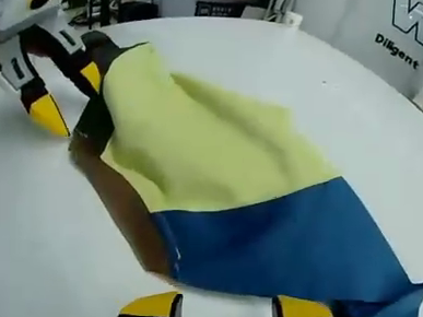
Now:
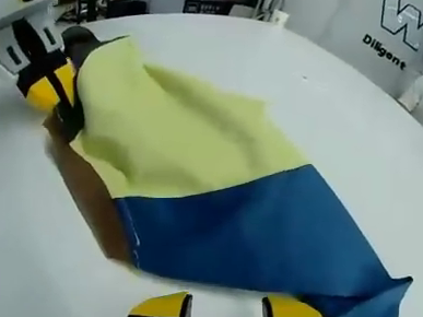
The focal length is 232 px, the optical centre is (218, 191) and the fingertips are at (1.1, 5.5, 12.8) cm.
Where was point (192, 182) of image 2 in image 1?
[229, 195]
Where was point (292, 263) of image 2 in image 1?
[321, 272]
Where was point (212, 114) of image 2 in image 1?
[240, 124]
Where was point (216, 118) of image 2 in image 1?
[245, 128]
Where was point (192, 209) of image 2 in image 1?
[231, 223]
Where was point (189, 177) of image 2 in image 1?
[225, 190]
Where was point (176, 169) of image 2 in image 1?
[211, 182]
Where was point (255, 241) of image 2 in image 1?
[287, 251]
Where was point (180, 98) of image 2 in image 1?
[208, 108]
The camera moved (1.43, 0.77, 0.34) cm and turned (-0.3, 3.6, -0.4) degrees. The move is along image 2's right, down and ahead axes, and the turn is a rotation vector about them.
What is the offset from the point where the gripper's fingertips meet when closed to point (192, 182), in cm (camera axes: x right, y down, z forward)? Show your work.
In image 1: (229, 195)
Lens distortion: small
With the camera's turn undone = (229, 195) rotated by (0.3, -3.6, 0.4) degrees = (214, 194)
Parallax in x = 214 − 192 = 22 px
Pixels from centre = 214 − 218 = -4 px
Depth = (focal length × move right − pixels from centre × move ahead) / parallax = (232 × 1.43 − (-4) × 0.34) / 22 = (331.76 − (-1.36)) / 22 = 333.12 / 22 = 15.1 cm
Right of the camera = (x − centre x) × depth / focal length = (192 − 218) × 15.1 / 232 = -1.7 cm
Down from the camera = (y − centre y) × depth / focal length = (182 − 191) × 15.1 / 232 = -0.6 cm
Offset = (right, down, depth) − fingertips = (-1.7, -0.6, 15.1) − (1.1, 5.5, 12.8) = (-2.8, -6.1, 2.3) cm
If I closed now, would that point be between the fingertips? no
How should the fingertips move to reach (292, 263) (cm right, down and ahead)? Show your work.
In image 1: (321, 272)
Lens distortion: too large to triangulate
Estimated depth ≈ 13.5 cm
Right of the camera ≈ 4.6 cm
Down from the camera ≈ 4.6 cm
Offset = (right, down, depth) − fingertips = (4.6, 4.6, 13.5) − (1.1, 5.5, 12.8) = (3.5, -0.9, 0.7) cm
If I closed now, would that point be between the fingertips? maybe
